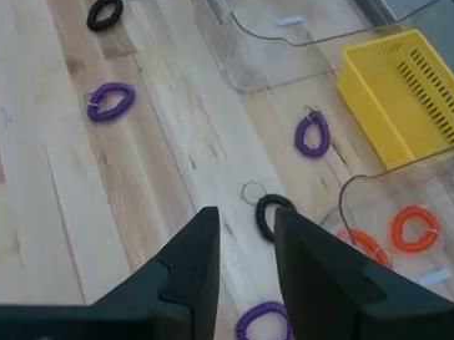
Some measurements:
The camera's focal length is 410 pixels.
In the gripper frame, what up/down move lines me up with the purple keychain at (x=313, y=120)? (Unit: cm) The TCP, moving up or down in the gripper's own frame to center on the purple keychain at (x=313, y=120), needs to go 7.4 cm down.
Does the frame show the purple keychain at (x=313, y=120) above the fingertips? Yes.
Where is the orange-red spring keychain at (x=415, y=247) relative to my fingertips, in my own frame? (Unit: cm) Relative to the gripper's fingertips, the orange-red spring keychain at (x=415, y=247) is positioned 19.8 cm right, 17.9 cm down and 25.4 cm forward.
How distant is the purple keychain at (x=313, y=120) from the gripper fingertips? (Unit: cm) The purple keychain at (x=313, y=120) lies roughly 37.8 cm from the fingertips.
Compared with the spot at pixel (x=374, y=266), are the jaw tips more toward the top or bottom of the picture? The jaw tips are closer to the top edge than the spot at pixel (x=374, y=266).
